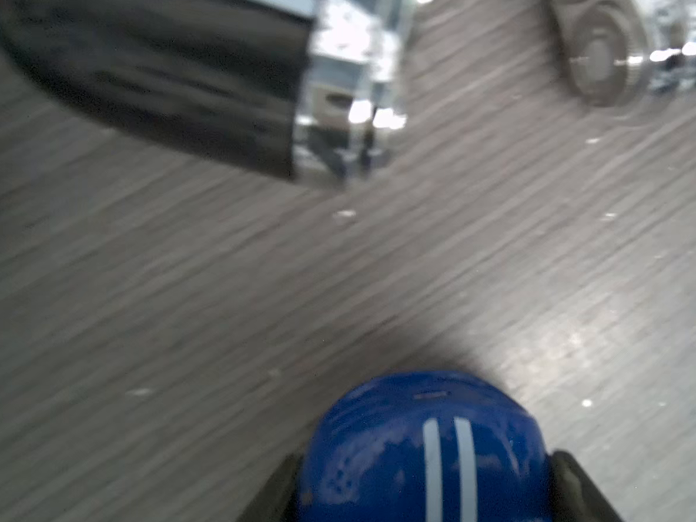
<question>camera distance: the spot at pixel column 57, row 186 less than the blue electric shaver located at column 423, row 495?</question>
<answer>No.</answer>
